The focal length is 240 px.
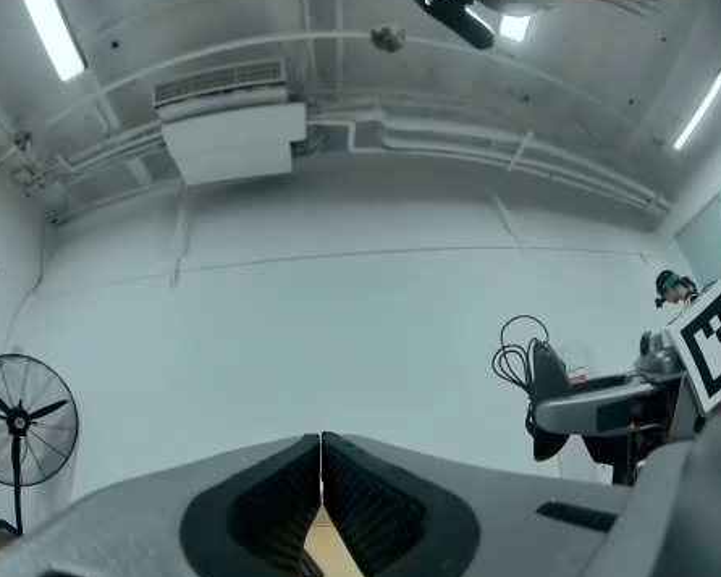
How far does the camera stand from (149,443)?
81.3 cm

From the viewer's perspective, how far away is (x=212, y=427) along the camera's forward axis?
940 mm

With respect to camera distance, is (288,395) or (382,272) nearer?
(288,395)

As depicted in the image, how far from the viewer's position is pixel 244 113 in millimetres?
1248

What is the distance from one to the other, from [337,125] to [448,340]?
150.5 centimetres

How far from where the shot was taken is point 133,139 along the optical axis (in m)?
1.222

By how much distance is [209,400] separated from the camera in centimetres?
100.3

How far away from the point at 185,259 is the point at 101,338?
797 millimetres

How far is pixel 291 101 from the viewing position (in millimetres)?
1387

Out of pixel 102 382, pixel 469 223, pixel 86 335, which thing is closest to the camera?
pixel 102 382

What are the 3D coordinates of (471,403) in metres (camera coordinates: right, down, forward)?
(0.620, 0.602, 1.225)

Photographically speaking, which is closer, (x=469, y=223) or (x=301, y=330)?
(x=301, y=330)

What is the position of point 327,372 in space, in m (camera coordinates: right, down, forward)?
(-0.160, 0.428, 1.188)

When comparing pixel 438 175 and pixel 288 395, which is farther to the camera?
pixel 438 175

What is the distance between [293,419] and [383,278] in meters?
0.958

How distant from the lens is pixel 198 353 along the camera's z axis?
1.109 metres

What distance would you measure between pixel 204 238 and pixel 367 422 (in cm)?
160.3

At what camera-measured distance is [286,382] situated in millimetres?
1127

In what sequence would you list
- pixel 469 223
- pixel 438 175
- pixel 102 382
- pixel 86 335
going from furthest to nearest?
pixel 438 175
pixel 469 223
pixel 86 335
pixel 102 382

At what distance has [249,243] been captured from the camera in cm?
153.5

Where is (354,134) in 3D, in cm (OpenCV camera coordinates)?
(-0.6, -102.0, 151.7)

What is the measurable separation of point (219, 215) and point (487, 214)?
2.178m

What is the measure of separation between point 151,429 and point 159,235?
1399 millimetres
